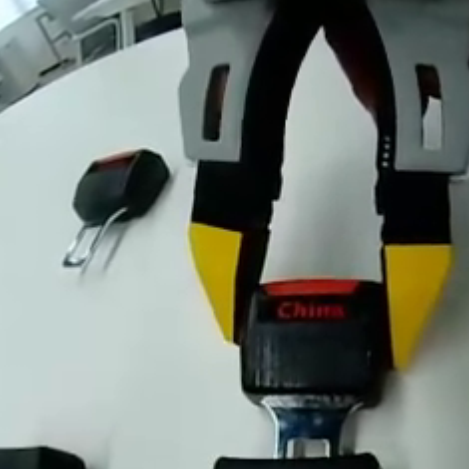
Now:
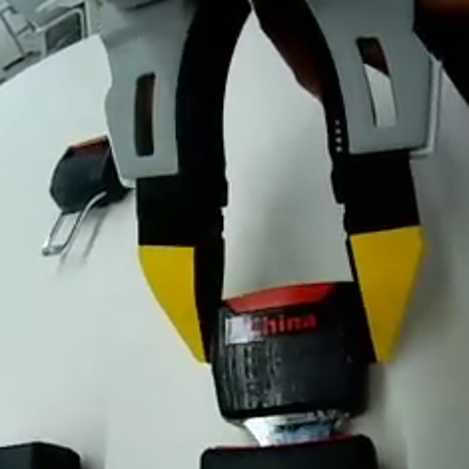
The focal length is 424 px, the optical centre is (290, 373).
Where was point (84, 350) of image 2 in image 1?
[98, 360]
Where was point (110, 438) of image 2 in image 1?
[116, 448]
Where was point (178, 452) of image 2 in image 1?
[186, 461]
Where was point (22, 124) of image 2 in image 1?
[53, 133]
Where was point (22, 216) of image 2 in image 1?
[47, 225]
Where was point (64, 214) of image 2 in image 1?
[86, 227]
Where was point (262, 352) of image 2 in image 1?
moved
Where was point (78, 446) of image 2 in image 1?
[84, 453]
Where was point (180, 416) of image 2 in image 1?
[185, 430]
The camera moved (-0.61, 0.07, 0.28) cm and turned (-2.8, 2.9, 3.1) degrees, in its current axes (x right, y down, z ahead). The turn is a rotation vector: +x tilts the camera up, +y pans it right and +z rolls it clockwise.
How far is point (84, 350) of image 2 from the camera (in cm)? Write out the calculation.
In image 1: (98, 360)
Lens distortion: too large to triangulate
Depth by eye ≈ 17.2 cm
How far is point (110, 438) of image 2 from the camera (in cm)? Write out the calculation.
In image 1: (116, 448)
Lens distortion: too large to triangulate
Depth by eye ≈ 15.5 cm
